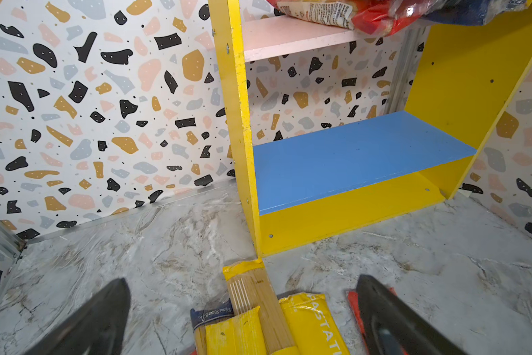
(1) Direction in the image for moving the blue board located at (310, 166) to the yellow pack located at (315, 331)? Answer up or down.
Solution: Down.
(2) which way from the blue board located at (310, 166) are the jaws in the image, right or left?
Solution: Left.
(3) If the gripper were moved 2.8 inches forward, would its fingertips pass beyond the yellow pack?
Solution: No.
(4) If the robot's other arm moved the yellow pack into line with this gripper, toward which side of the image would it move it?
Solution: Left.
